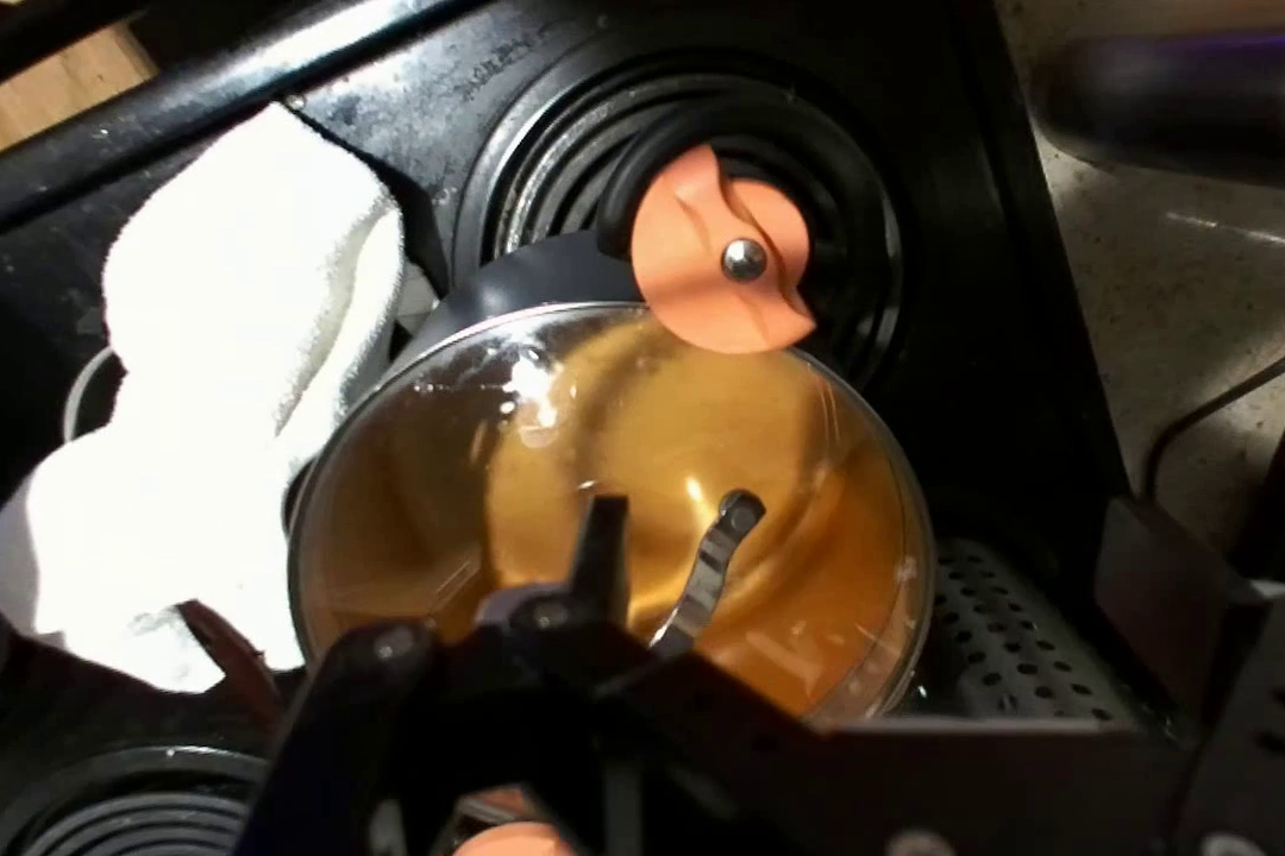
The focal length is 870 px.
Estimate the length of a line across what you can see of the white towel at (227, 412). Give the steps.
Physical size: about 25.9 cm
Edges: (106, 665), (351, 154)
Apparent size = sqrt((351 - 106)^2 + (665 - 154)^2) = 567 px
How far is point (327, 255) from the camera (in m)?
0.349
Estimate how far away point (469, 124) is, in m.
0.378
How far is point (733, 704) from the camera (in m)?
0.091
